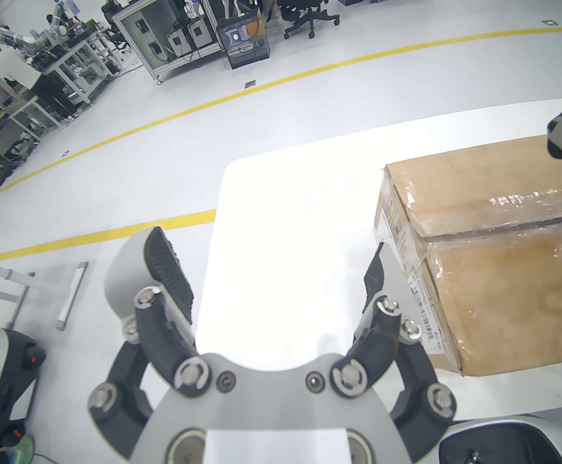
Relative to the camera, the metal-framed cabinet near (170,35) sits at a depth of 238 cm.
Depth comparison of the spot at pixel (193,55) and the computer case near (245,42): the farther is the spot at pixel (193,55).
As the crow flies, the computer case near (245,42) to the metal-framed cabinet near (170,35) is 103 cm.
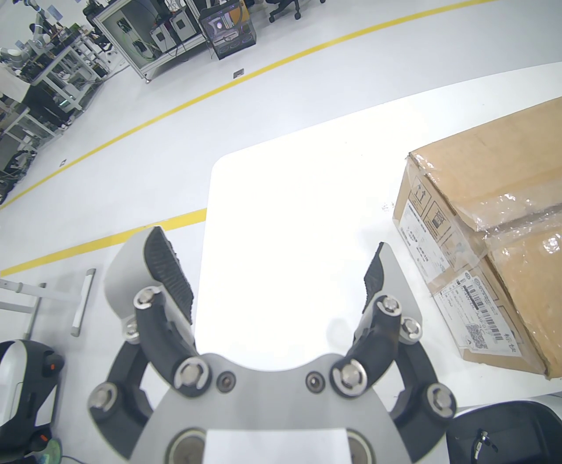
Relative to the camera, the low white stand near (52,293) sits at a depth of 128 cm.
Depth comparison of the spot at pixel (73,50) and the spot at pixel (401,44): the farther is the spot at pixel (73,50).
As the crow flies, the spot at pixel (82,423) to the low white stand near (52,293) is 81 cm.
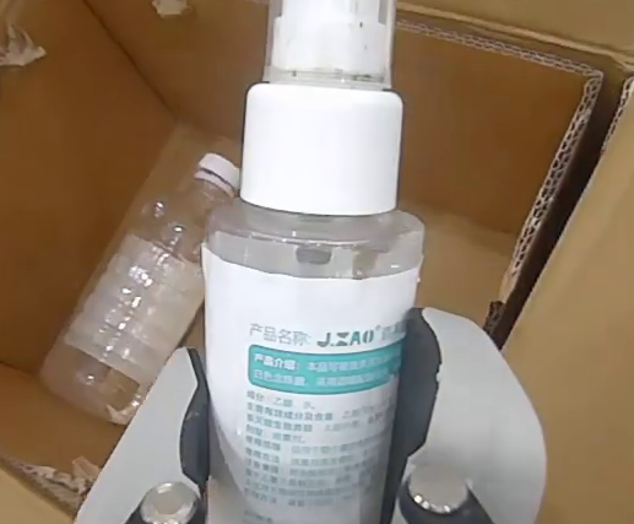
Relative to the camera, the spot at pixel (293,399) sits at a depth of 10 cm.
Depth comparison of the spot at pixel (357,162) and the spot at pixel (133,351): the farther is the spot at pixel (133,351).
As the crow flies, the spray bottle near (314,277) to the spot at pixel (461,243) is 29 cm.
